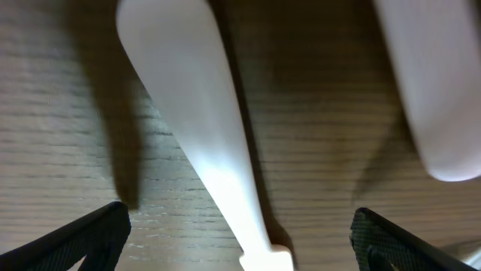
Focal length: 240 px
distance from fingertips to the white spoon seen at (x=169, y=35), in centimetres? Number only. 7
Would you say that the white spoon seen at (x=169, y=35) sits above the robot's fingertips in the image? yes
